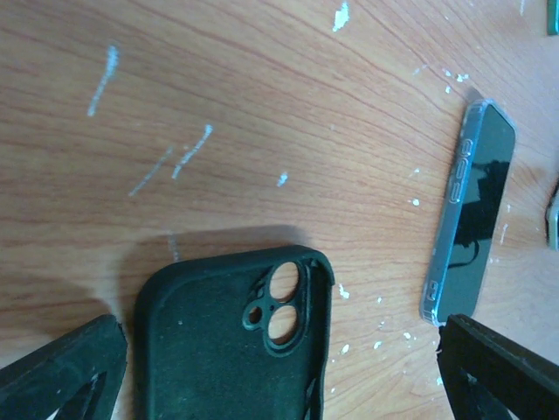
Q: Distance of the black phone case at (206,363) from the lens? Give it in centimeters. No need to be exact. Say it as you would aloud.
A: eleven centimetres
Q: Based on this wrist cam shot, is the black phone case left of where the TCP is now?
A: yes
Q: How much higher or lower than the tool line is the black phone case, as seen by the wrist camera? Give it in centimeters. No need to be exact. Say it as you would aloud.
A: two centimetres down
